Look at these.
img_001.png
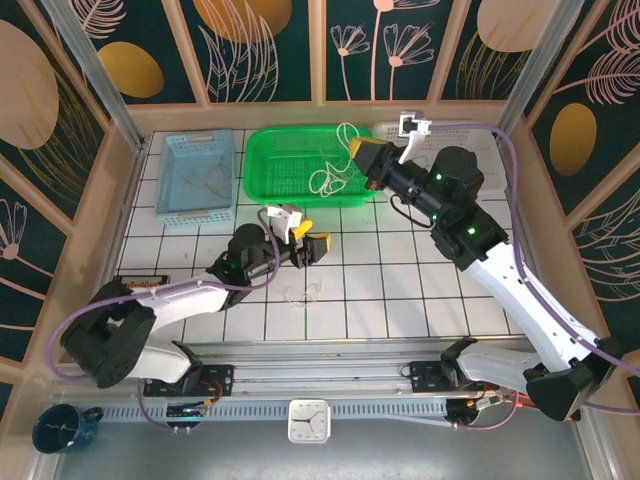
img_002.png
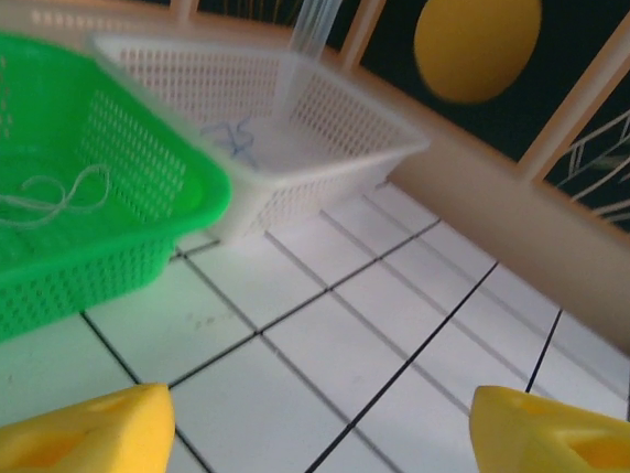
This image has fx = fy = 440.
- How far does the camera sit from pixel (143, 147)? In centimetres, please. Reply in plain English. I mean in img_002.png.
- Seen from the camera, pixel (143, 147) lies at a depth of 35.7 cm.
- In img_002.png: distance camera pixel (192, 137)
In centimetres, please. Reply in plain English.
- Seen from the camera, pixel (192, 137) lies at a depth of 33.6 cm.
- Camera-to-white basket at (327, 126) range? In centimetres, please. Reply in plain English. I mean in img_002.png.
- Relative to the camera, the white basket at (327, 126) sits at a depth of 64.3 cm.
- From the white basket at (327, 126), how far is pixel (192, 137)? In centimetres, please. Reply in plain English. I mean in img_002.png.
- The direct distance between the white basket at (327, 126) and pixel (192, 137) works out to 33.8 cm.
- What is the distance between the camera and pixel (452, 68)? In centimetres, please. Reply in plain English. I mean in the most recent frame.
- As far as I can tell, pixel (452, 68) is 65.6 cm from the camera.
